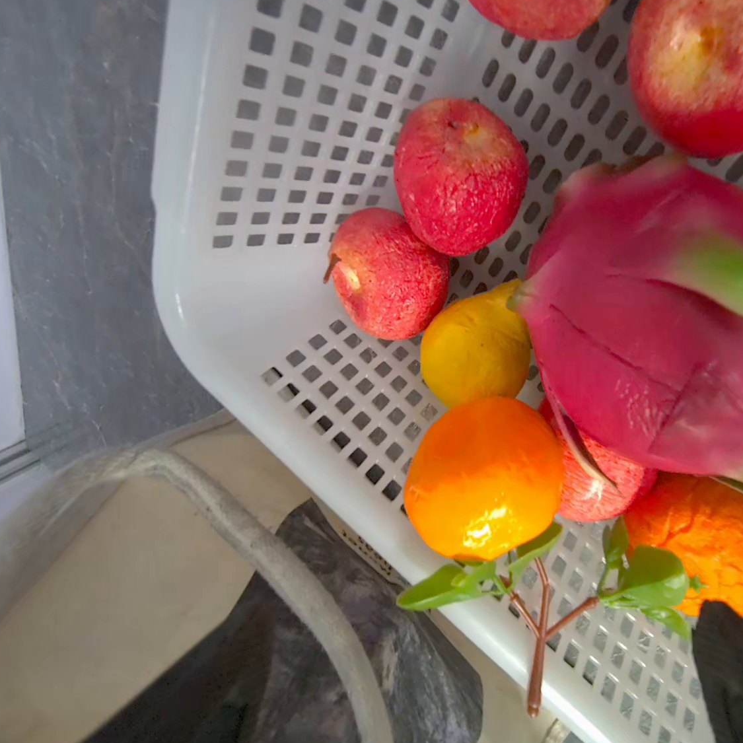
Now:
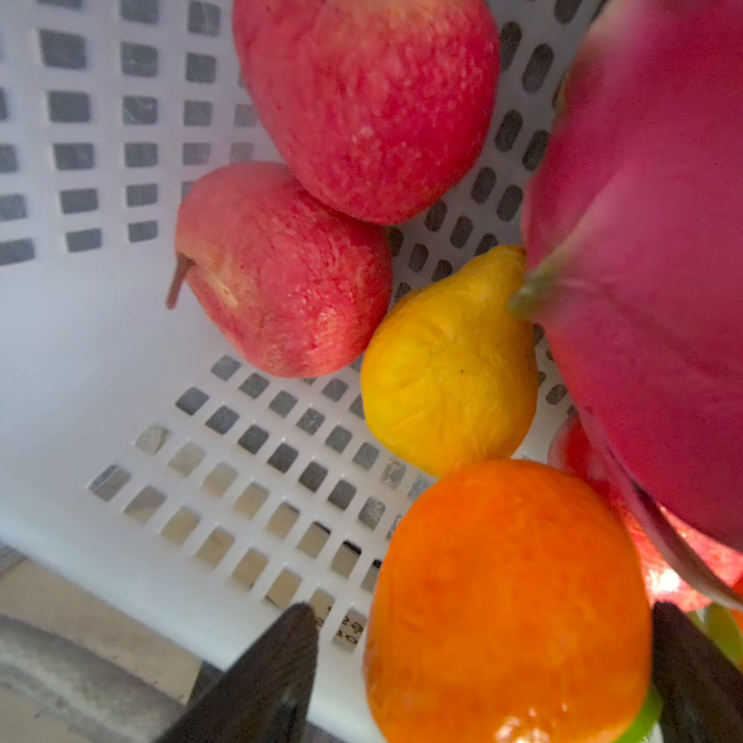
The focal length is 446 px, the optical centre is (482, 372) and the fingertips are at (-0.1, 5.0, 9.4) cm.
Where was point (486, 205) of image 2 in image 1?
[513, 253]
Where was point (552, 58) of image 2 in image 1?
[560, 176]
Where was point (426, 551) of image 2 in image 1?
[448, 430]
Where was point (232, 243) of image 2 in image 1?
[365, 253]
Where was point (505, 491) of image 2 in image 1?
[493, 407]
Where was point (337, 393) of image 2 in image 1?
[401, 356]
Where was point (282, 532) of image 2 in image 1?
[360, 428]
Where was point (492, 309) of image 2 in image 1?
[504, 313]
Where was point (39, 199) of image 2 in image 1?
[275, 215]
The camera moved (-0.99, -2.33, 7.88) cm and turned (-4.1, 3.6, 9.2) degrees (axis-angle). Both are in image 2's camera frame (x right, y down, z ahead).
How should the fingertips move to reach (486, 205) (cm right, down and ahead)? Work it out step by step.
Same point in image 1: (513, 253)
Lens distortion: small
Corrected for the turn = (513, 253) rotated by (4.1, -3.6, -9.2) degrees = (463, 217)
Parallax in x = 463 − 486 = -23 px
Pixels from centre = 463 − 482 = -19 px
Depth = (focal length × move right − pixels from centre × move ahead) ÷ parallax = (446 × (-0.99) − (-19) × 7.88) ÷ (-23) = (-441.54 − (-149.72)) ÷ (-23) = -291.82 ÷ (-23) = 12.7 cm
Right of the camera ≈ 0.1 cm
Down from the camera ≈ -4.5 cm
Offset = (right, down, depth) − fingertips = (0.1, -4.5, 12.7) − (-0.1, 5.0, 9.4) = (0.2, -9.5, 3.3) cm
Would closing now pinch that exact spot? no
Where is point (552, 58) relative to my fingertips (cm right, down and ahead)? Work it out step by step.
Same point in image 1: (560, 176)
Lens distortion: small
Corrected for the turn = (560, 176) rotated by (4.1, -3.6, -9.2) degrees = (498, 130)
Parallax in y = 130 − 58 = 72 px
Pixels from centre = 130 − 372 = -242 px
Depth = (focal length × move down − pixels from centre × move ahead) ÷ parallax = (446 × (-2.33) − (-242) × 7.88) ÷ 72 = (-1039.18 − (-1906.96)) ÷ 72 = 867.78 ÷ 72 = 12.1 cm
Right of the camera ≈ 1.9 cm
Down from the camera ≈ -8.0 cm
Offset = (right, down, depth) − fingertips = (1.9, -8.0, 12.1) − (-0.1, 5.0, 9.4) = (2.0, -13.0, 2.7) cm
Would closing now pinch that exact spot? no
